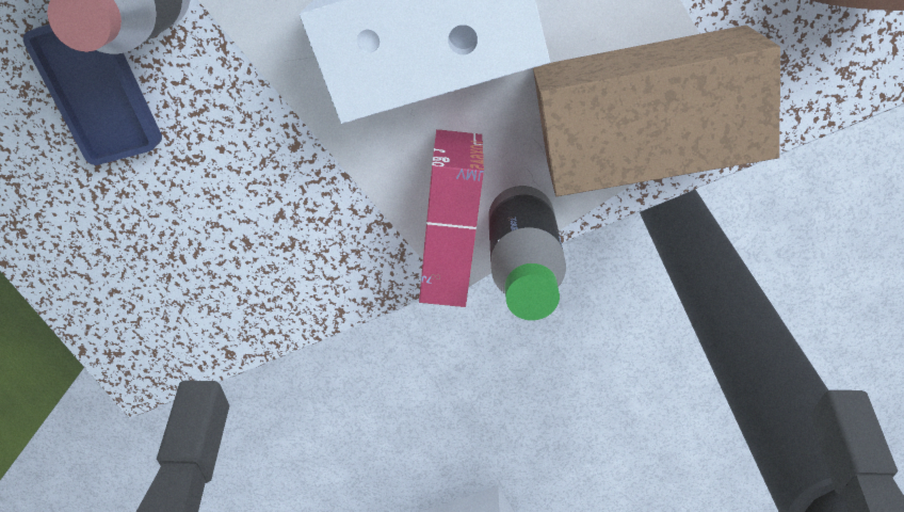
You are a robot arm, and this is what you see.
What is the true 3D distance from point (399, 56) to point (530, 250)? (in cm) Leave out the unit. 13.0
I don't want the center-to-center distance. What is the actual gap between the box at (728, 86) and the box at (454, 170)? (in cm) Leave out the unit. 3.8
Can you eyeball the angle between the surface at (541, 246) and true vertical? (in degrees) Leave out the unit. 24
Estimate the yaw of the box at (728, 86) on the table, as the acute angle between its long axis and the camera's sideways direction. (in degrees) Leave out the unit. 11
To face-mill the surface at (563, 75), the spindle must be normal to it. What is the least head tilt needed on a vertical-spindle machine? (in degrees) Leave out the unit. 90
